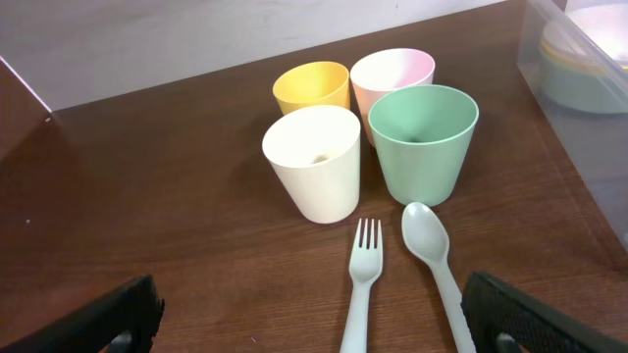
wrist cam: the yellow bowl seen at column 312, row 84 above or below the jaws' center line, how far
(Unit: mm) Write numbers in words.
up by ten millimetres
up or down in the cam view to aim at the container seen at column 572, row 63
up
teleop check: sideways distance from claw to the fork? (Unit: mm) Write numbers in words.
right by forty-two millimetres
